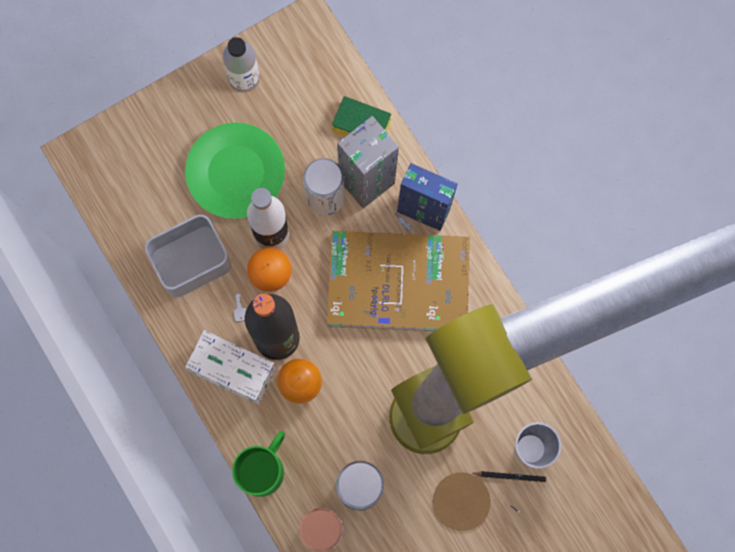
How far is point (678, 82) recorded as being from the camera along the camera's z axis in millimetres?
2849

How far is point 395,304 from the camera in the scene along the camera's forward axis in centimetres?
198.4

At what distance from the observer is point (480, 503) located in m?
1.94

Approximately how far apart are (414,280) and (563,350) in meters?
0.59

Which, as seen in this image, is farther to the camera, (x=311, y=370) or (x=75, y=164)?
(x=75, y=164)

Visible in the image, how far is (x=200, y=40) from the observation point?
285.9 centimetres

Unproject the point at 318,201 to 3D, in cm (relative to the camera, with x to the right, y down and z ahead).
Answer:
(-8.1, -12.2, 196.1)

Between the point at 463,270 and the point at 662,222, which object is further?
the point at 662,222

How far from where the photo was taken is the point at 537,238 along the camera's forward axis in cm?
276.5

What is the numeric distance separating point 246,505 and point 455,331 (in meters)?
1.38

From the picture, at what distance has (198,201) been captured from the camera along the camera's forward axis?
6.656 ft

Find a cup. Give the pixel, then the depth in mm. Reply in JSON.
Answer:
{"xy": [537, 445], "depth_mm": 1961}

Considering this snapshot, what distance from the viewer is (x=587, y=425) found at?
1.97 meters

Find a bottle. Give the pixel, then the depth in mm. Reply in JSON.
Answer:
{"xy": [272, 326], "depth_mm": 1773}

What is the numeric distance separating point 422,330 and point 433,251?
0.439 ft

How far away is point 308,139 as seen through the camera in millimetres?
2072

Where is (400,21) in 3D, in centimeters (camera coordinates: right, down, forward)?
(7.9, -61.2, 287.5)

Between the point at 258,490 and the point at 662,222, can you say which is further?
the point at 662,222

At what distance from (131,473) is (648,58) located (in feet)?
5.70
